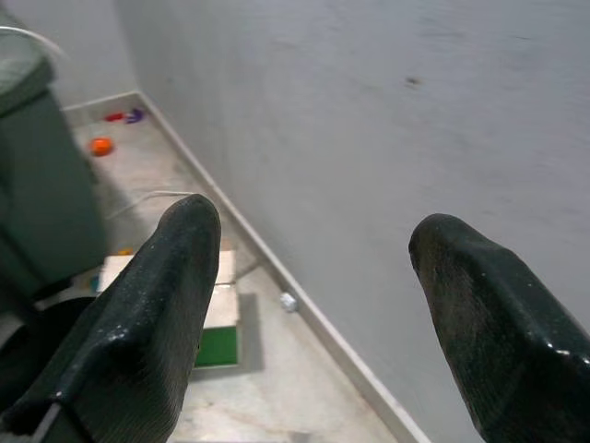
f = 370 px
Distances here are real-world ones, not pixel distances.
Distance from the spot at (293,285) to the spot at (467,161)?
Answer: 0.595 m
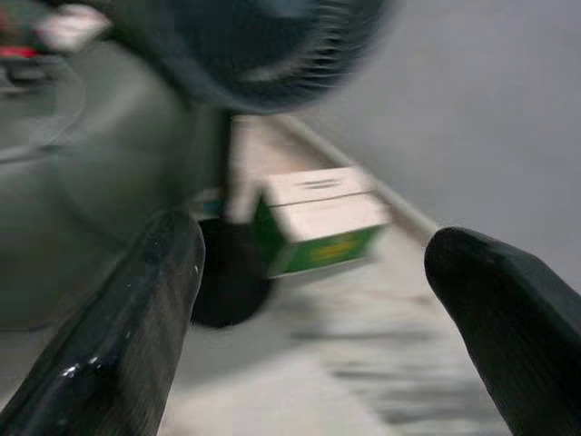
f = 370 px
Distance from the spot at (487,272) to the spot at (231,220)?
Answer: 0.740 m
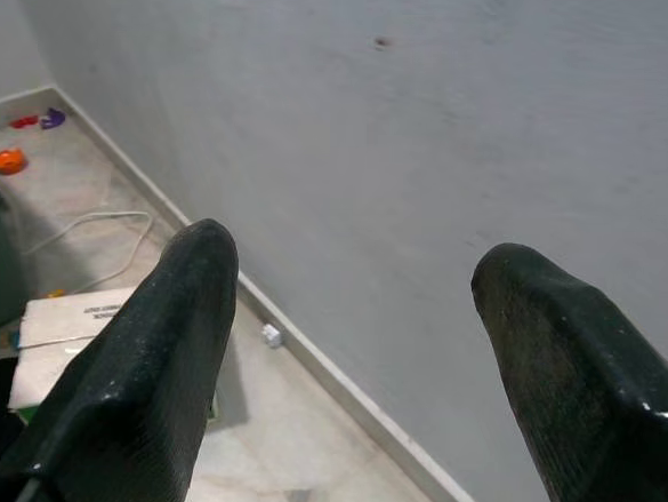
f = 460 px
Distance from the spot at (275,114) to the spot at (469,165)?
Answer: 0.279 m
